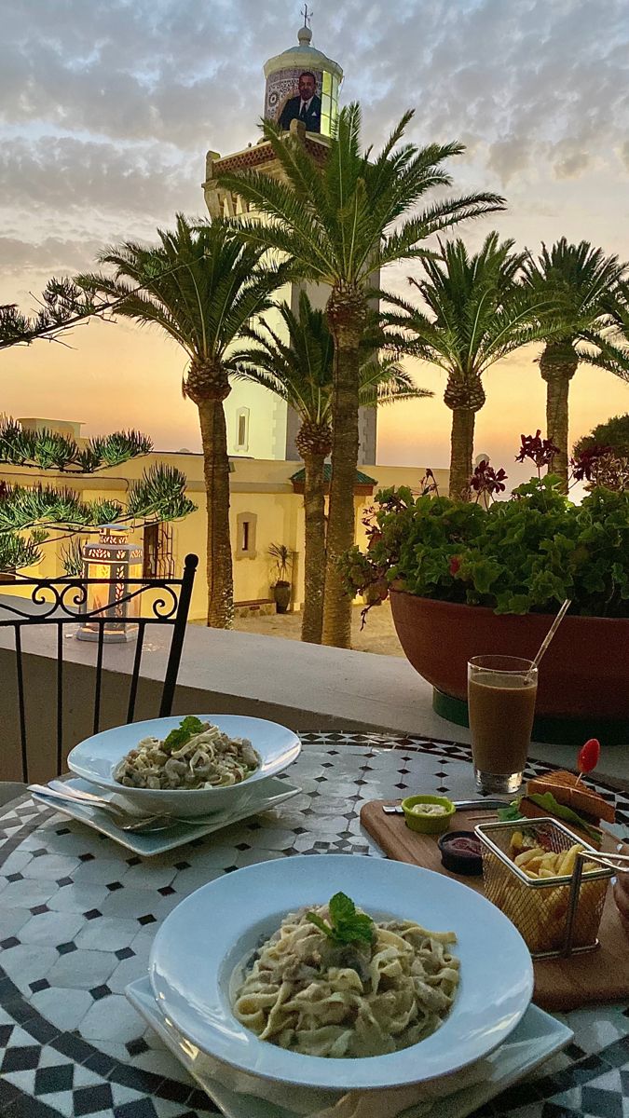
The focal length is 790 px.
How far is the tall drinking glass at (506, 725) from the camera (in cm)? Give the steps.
Opposite edges: (502, 656), (502, 795)
Physical span ≈ 22.0 cm
Apparent span = 795 − 656 = 139 px
Distance = focal length × physical span / apparent span = 790 × 22.0 / 139 = 125.0 cm
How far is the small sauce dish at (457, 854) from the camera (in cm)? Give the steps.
Opposite edges: (460, 831), (460, 876)
Physical span ≈ 5.4 cm
Apparent span = 876 − 831 = 45 px
Distance = focal length × physical span / apparent span = 790 × 5.4 / 45 = 94.8 cm
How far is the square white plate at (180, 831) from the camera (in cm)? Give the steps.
Opposite edges: (28, 792), (301, 792)
Physical span ≈ 36.4 cm
Apparent span = 301 − 28 = 273 px
Distance = focal length × physical span / apparent span = 790 × 36.4 / 273 = 105.3 cm
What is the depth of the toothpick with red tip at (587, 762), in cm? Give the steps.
Opposite edges: (592, 738), (585, 776)
Physical span ≈ 5.3 cm
Apparent span = √((592 − 585)² + (776 − 738)²) = 39 px
Distance = focal length × physical span / apparent span = 790 × 5.3 / 39 = 107.4 cm
